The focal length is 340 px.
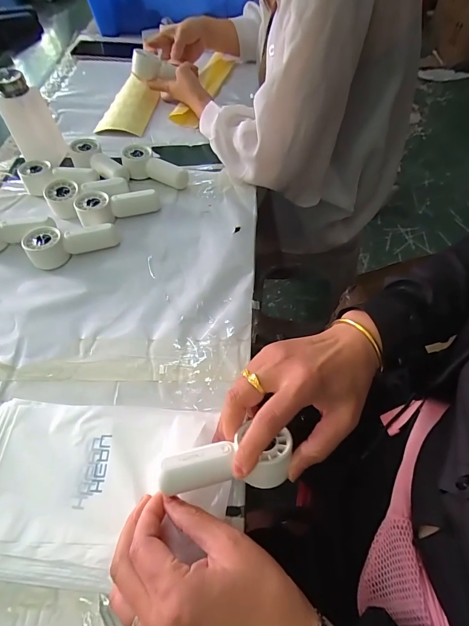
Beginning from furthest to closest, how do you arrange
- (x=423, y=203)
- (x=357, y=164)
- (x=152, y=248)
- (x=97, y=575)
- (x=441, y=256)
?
(x=423, y=203)
(x=357, y=164)
(x=152, y=248)
(x=441, y=256)
(x=97, y=575)

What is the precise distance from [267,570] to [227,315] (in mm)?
239

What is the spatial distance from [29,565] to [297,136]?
52.1cm

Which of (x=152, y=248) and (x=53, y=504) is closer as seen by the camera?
(x=53, y=504)

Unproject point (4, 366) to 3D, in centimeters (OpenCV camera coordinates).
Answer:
(-24.7, 5.7, 36.6)

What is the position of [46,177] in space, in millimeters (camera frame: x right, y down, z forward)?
(-275, -199, 501)

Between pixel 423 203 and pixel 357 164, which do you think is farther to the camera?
pixel 423 203

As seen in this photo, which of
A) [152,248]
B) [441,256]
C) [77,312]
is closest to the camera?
[441,256]

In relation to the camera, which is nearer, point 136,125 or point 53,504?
point 53,504

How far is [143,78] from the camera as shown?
62.6 centimetres

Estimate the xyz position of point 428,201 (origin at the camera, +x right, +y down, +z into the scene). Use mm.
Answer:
(864, -495, 1520)

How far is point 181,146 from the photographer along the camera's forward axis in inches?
23.33

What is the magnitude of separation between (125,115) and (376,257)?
1082mm

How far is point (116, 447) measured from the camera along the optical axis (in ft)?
1.03

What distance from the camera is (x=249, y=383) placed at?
0.28 meters

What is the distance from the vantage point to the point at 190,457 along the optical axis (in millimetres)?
270

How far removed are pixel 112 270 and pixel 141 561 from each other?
1.045ft

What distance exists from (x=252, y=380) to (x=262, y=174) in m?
0.32

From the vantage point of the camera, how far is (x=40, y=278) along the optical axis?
17.01 inches

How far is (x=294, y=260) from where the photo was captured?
2.899 ft

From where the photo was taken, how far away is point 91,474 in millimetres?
302

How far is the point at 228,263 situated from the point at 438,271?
9.17 inches

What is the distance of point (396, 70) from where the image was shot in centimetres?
48.5
